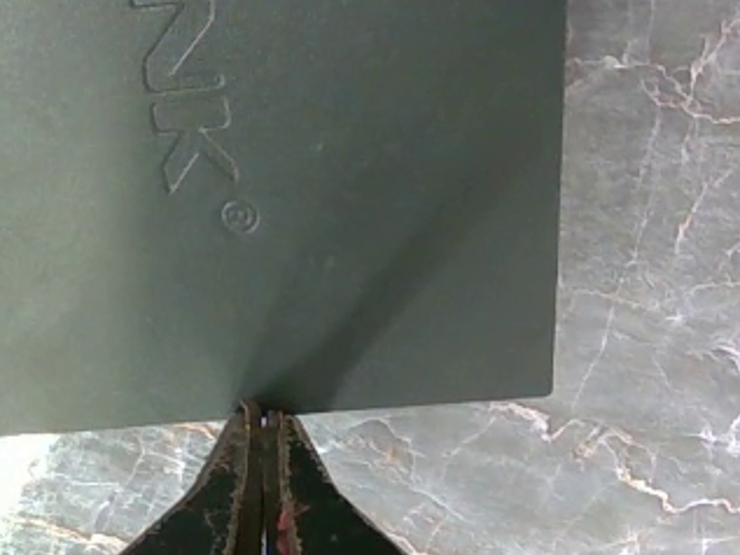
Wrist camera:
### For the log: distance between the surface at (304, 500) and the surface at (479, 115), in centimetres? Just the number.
5.5

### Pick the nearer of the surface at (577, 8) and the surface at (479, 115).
surface at (479, 115)

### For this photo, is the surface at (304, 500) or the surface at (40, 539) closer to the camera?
surface at (304, 500)

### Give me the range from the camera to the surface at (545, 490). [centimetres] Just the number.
19.0

